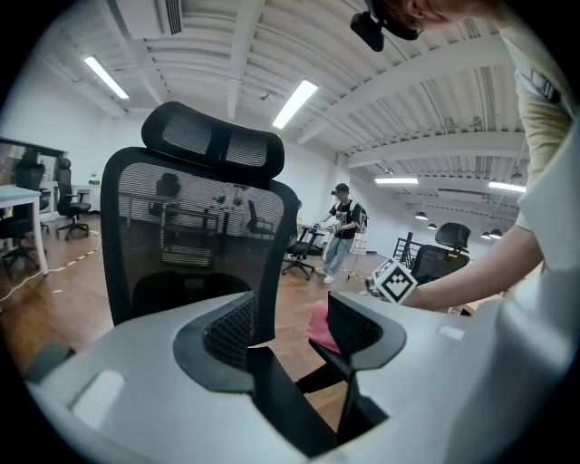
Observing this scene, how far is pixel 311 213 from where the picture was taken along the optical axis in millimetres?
3753

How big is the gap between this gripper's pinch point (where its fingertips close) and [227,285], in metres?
0.275

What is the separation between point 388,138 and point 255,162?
3.393 metres

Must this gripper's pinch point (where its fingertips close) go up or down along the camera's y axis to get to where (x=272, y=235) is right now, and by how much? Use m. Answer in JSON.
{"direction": "up", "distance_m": 0.031}

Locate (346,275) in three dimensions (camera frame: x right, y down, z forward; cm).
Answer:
(105.8, 95.7, 248.6)

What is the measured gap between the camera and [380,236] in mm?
5216

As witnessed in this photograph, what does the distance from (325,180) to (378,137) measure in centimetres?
175.1

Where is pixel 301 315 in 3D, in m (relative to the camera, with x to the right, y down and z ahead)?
(0.086, 0.856, 1.180)

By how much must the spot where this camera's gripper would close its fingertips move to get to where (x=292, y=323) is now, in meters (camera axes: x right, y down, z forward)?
(-0.009, 0.797, 0.942)

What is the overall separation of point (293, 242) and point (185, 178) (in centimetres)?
176.5

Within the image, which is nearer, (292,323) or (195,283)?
(195,283)

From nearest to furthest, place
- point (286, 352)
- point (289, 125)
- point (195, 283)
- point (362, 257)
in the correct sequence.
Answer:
1. point (195, 283)
2. point (286, 352)
3. point (289, 125)
4. point (362, 257)

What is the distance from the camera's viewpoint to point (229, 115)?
2.255 m

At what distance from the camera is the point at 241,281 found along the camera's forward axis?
1.073ft

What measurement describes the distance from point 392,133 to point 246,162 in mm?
3272

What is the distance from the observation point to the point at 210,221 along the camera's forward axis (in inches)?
11.50

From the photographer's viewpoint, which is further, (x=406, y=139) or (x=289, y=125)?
(x=289, y=125)

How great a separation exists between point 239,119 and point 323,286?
12.076ft

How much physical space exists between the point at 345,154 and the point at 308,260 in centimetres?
322.5

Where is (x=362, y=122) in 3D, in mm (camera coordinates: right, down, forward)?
(1379, -2042, 2117)

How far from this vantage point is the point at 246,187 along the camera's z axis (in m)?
0.336

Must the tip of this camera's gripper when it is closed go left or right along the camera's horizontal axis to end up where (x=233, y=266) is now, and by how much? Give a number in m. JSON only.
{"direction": "left", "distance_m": 0.155}

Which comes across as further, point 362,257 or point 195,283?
point 362,257

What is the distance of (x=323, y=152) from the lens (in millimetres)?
3498

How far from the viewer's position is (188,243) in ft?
0.861

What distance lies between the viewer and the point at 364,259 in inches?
161.88

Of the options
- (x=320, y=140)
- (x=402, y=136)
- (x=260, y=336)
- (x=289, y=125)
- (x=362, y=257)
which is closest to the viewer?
(x=260, y=336)
